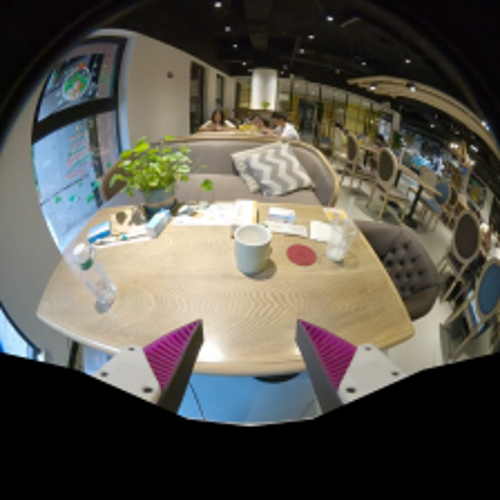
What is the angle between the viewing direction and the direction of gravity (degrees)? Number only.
48

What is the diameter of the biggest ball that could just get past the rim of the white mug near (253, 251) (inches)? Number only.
3.0

